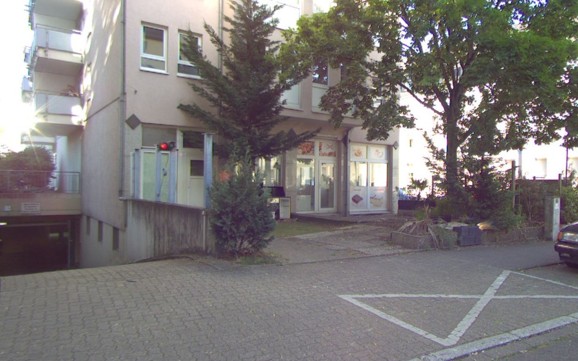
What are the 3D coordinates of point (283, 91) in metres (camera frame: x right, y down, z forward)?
(-0.16, -3.11, 15.79)

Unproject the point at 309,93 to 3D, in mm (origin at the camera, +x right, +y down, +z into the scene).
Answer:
(786, -3113, 16190)

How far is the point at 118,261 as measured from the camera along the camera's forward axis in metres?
14.6

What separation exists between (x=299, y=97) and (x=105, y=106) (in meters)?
6.97

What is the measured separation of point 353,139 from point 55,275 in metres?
15.3

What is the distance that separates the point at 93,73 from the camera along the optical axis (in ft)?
60.4

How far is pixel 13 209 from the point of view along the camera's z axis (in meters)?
19.7

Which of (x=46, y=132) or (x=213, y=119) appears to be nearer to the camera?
(x=213, y=119)

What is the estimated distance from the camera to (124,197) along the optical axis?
13581mm

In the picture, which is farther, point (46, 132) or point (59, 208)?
point (46, 132)

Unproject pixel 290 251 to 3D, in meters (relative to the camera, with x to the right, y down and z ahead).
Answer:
(0.04, 1.35, 8.66)

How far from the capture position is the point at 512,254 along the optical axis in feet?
28.2

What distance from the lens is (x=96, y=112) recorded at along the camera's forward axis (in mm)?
17793

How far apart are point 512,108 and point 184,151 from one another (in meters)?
11.7

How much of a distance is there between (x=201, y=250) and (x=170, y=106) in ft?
24.1

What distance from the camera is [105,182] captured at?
53.4 feet

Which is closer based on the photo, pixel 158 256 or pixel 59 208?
pixel 158 256

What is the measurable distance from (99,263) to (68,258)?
22.5 ft

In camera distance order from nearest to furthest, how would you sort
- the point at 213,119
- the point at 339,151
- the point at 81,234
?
the point at 213,119 → the point at 339,151 → the point at 81,234

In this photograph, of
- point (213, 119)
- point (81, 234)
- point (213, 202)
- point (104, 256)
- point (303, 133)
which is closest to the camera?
point (213, 202)

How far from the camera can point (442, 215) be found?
9.25 meters

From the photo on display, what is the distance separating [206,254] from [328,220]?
692cm

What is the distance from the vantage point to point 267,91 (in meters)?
12.7
